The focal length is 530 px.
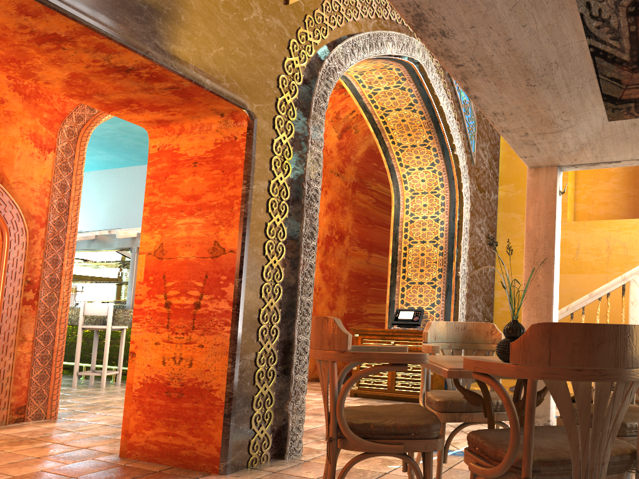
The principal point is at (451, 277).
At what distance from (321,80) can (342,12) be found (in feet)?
3.03

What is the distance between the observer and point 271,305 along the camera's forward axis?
4293mm

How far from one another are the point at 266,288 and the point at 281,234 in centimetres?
47

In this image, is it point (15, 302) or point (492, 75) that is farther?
point (15, 302)

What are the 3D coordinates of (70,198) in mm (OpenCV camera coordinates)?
(-4202, -883, 5895)

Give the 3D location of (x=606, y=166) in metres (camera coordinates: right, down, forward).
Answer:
(1.28, -0.90, 4.33)

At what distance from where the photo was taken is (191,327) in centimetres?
413

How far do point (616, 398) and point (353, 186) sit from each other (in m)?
9.93

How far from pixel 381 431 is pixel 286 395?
2201mm

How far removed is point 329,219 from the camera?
1050 centimetres

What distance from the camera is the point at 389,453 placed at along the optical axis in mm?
2570

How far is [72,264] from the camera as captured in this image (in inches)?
231

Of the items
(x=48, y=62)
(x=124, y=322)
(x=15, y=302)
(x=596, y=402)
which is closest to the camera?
(x=596, y=402)

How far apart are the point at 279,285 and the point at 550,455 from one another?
9.87ft

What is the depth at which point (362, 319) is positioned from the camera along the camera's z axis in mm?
11695

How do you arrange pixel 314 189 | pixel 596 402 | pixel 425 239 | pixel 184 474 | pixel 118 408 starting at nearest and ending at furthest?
1. pixel 596 402
2. pixel 184 474
3. pixel 314 189
4. pixel 118 408
5. pixel 425 239

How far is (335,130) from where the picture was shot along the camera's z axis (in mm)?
10207

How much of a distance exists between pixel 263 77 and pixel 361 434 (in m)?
3.05

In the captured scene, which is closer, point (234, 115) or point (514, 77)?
point (514, 77)

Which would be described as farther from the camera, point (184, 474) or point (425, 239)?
point (425, 239)

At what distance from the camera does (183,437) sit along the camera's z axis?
4048 millimetres

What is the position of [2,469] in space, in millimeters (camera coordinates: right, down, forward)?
(-3201, 1393, 3847)

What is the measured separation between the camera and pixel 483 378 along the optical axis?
7.16 feet
